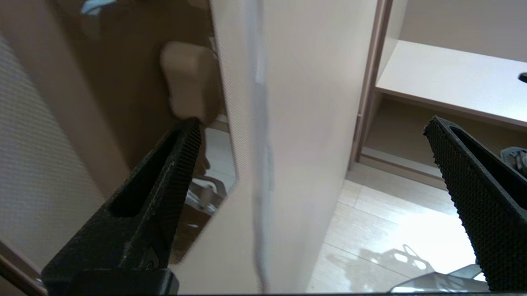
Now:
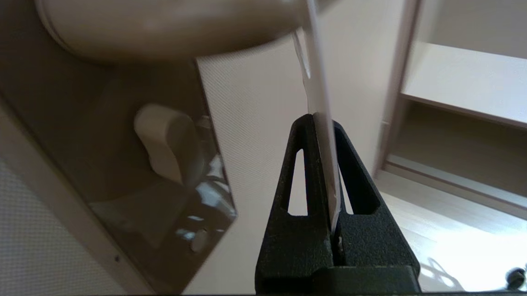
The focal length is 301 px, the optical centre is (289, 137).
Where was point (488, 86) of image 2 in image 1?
[452, 79]
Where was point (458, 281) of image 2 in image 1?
[430, 264]
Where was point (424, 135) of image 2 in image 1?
[394, 128]
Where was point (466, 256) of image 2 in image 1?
[436, 240]
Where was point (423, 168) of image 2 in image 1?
[394, 159]
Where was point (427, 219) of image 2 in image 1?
[400, 207]
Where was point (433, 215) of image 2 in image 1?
[405, 203]
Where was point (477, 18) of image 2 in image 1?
[441, 15]
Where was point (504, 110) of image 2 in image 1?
[467, 101]
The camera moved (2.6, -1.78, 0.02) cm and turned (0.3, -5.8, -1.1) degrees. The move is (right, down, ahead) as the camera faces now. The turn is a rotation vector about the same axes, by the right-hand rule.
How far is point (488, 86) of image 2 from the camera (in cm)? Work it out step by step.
Match in image 1: (452, 79)
Lens distortion: small
Corrected for the turn = (452, 79) rotated by (-0.3, 5.8, 1.1) degrees = (495, 81)
Parallax in x = 495 - 488 = 7 px, too small to triangulate
Depth by eye: about 111.8 cm
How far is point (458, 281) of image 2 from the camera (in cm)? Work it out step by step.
Match in image 1: (430, 264)
Lens distortion: small
Corrected for the turn = (430, 264) rotated by (-0.3, 5.8, 1.1) degrees = (467, 276)
Parallax in x = 467 - 458 = 9 px, too small to triangulate
Depth by eye: about 95.8 cm
